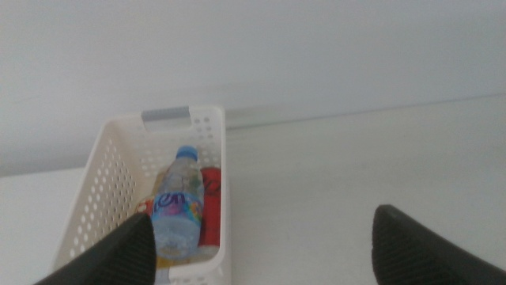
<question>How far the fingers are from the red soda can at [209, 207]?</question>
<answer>380 millimetres.</answer>
